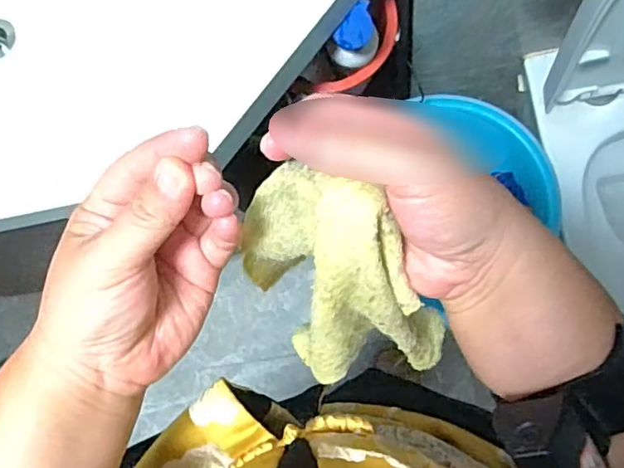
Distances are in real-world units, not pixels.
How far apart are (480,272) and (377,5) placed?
0.538m

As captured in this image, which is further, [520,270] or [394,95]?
[394,95]

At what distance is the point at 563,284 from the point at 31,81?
79.6 centimetres

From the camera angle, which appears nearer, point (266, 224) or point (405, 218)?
point (405, 218)

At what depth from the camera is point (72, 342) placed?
0.252m

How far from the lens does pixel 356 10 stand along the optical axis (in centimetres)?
60.6

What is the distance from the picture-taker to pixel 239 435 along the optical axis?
33.8cm

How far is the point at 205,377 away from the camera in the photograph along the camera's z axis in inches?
52.35

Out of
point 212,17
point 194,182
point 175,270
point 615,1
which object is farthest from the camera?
point 212,17

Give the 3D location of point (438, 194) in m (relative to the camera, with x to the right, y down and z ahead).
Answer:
(0.053, -0.016, 0.236)

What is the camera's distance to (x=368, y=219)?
0.244 metres

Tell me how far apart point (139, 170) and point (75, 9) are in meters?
0.624

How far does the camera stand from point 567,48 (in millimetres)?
754

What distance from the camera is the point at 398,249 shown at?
0.260 m

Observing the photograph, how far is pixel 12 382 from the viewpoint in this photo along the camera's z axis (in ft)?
0.854

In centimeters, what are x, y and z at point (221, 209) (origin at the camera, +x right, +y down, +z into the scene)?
(-3.9, -1.1, 24.7)

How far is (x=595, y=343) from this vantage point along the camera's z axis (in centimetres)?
25.3

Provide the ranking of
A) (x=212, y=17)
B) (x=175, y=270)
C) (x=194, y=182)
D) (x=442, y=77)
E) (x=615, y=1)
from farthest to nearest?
(x=442, y=77)
(x=212, y=17)
(x=615, y=1)
(x=175, y=270)
(x=194, y=182)

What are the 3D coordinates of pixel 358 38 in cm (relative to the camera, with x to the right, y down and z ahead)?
(5.0, -21.1, 61.4)

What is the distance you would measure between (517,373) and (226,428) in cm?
17.1

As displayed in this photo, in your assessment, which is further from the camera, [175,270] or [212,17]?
[212,17]

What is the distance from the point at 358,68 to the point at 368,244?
19.83 inches

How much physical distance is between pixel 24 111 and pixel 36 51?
0.088m
